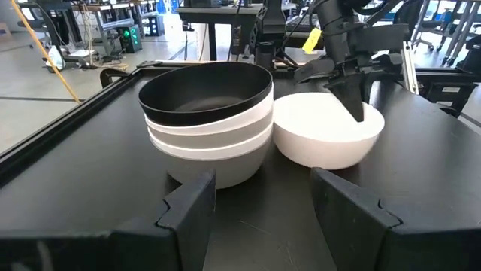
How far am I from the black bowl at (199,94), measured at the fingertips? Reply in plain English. The gap from the gripper tips to the black bowl at (199,94) is around 30.7 cm.
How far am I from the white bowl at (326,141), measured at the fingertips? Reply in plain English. The gap from the gripper tips to the white bowl at (326,141) is around 20.2 cm.
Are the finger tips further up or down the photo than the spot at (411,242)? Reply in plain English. The finger tips are further up in the photo.
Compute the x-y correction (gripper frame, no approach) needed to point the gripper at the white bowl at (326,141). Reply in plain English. The sideways and vertical offset from the gripper's axis to the white bowl at (326,141) is 8.9 cm to the right and 4.8 cm down.
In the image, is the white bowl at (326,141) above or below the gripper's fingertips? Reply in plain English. In the image, the white bowl at (326,141) is above the gripper's fingertips.
